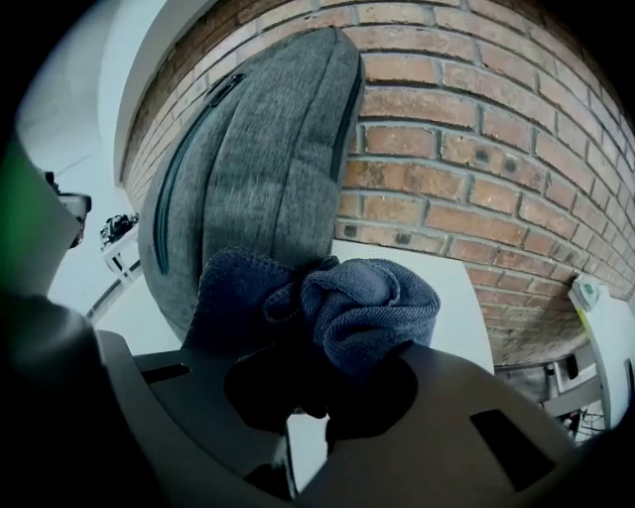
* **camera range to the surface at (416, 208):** 9 inches
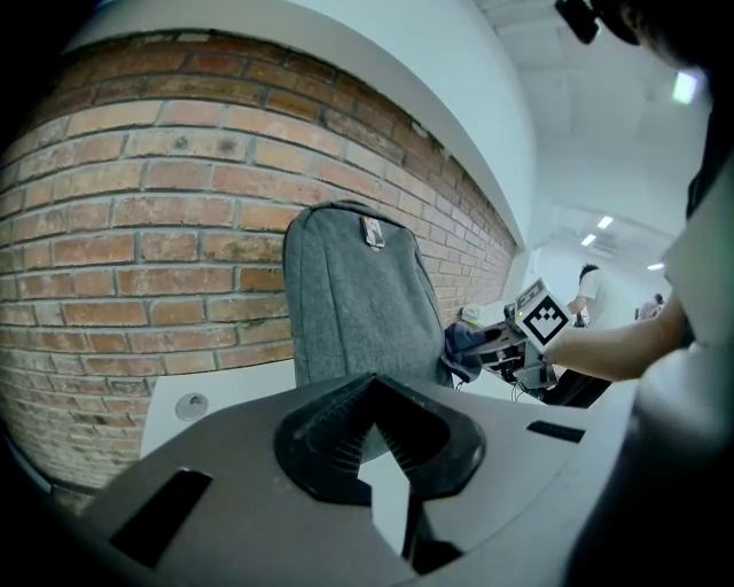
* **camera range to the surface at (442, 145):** 19 inches
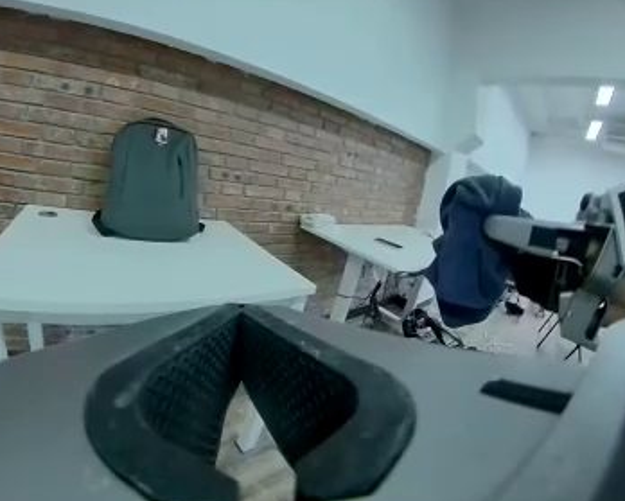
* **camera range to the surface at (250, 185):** 47 inches
